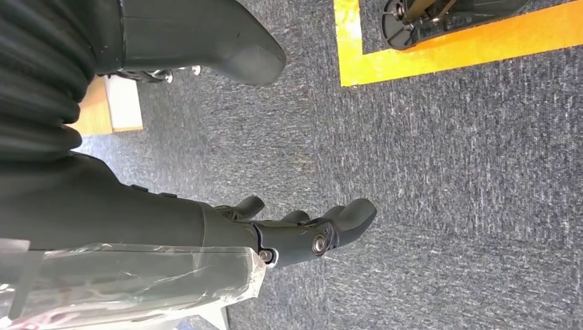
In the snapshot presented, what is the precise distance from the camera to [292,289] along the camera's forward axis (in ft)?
2.874

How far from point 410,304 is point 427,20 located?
21.62 inches

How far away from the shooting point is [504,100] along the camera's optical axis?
45.4 centimetres

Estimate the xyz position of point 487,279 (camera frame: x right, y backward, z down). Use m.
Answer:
(0.345, -0.515, 0.194)

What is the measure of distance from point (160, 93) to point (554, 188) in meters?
1.251

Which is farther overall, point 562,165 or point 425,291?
point 425,291

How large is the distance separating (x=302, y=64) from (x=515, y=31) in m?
0.408

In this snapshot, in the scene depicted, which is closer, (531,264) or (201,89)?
(531,264)

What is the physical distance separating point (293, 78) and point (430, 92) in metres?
0.328

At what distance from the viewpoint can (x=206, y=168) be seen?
1071 millimetres

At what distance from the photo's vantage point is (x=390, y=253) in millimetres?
636

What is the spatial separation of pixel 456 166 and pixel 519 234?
0.141 m

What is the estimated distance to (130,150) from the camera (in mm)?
1558

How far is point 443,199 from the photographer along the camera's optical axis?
542 mm

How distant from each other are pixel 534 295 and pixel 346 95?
0.483 m

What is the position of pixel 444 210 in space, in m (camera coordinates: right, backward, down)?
(0.284, -0.543, 0.077)

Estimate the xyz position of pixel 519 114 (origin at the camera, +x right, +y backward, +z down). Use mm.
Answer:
(348, -446, -83)

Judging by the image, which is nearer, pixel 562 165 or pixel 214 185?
pixel 562 165

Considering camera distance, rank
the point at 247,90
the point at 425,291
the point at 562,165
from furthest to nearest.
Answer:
the point at 247,90
the point at 425,291
the point at 562,165

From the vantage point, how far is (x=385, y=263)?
0.649 meters

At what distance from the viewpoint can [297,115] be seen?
0.740 m

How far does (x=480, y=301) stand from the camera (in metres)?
0.528

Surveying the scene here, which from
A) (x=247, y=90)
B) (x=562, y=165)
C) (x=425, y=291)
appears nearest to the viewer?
(x=562, y=165)
